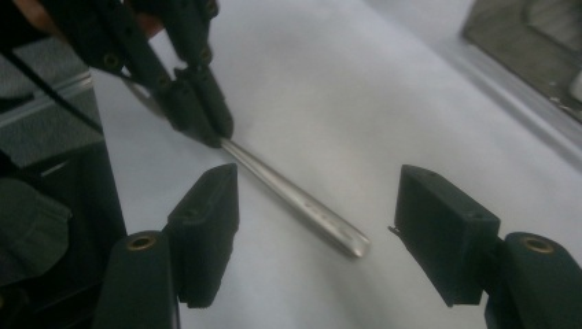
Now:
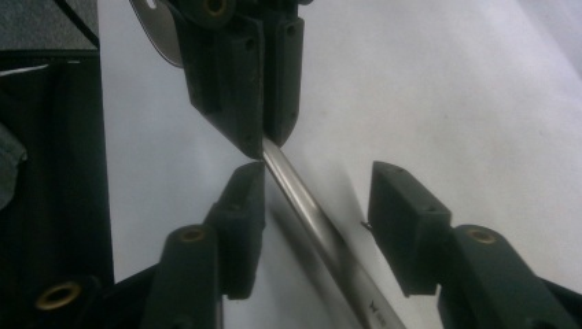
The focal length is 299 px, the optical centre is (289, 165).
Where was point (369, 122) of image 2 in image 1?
[276, 122]
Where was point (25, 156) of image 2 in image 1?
[71, 214]
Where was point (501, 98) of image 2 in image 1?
[367, 80]
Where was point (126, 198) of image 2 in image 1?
[132, 209]
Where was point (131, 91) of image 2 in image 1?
[124, 148]
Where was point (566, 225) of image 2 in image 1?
[425, 147]
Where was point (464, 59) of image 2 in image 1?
[337, 63]
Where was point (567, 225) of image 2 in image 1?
[426, 147]
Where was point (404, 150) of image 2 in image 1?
[302, 132]
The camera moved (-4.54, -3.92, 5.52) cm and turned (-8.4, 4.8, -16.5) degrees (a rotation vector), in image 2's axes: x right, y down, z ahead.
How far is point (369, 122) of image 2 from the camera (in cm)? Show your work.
Match in image 1: (276, 122)
Lens distortion: small
Without the rotation = (276, 122) rotated by (8.4, -4.8, 16.5) degrees = (270, 70)
Parallax in x = 270 - 369 = -99 px
Pixels from centre = 270 - 289 = -19 px
Depth = (focal length * move right - pixels from centre * move ahead) / parallax = (299 * (-4.54) - (-19) * 5.52) / (-99) = (-1357.46 - (-104.88)) / (-99) = -1252.58 / (-99) = 12.7 cm
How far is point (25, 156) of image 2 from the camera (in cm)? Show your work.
Match in image 1: (71, 214)
Lens distortion: small
Without the rotation = (71, 214) rotated by (8.4, -4.8, 16.5) degrees = (31, 100)
Parallax in y = 100 - 156 = -56 px
Pixels from centre = 100 - 165 = -65 px
Depth = (focal length * move down - pixels from centre * move ahead) / parallax = (299 * (-3.92) - (-65) * 5.52) / (-56) = (-1172.08 - (-358.8)) / (-56) = -813.28 / (-56) = 14.5 cm
